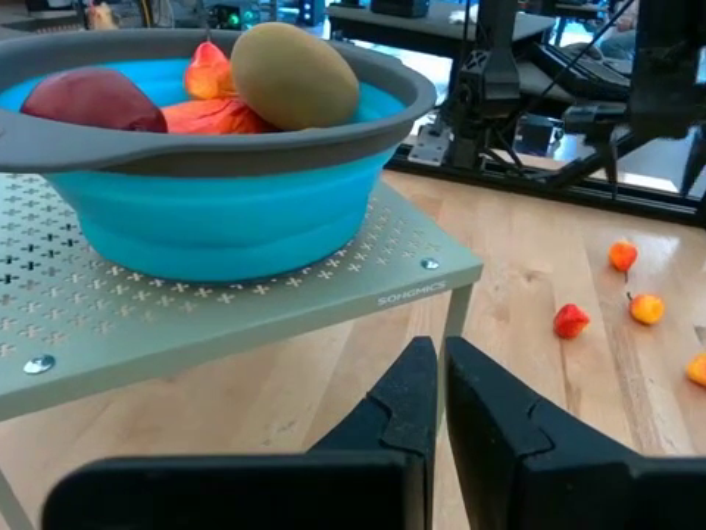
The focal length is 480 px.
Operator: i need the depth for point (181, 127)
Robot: around 9.4 in
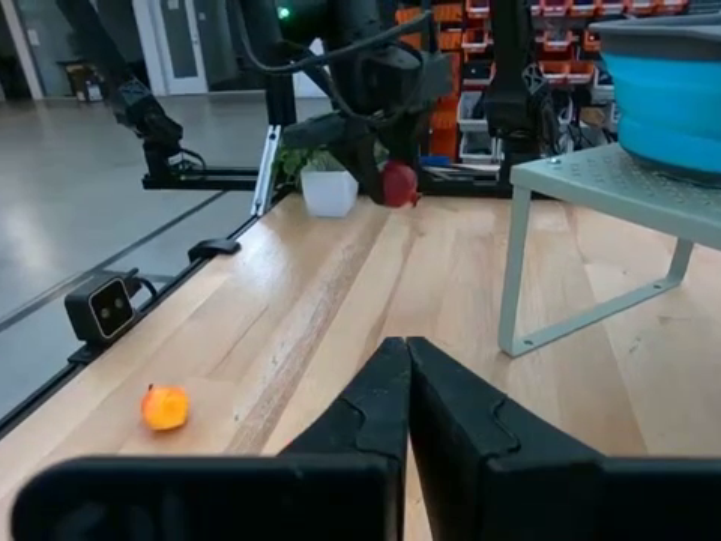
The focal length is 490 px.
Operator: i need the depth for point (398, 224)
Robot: around 25.4 in
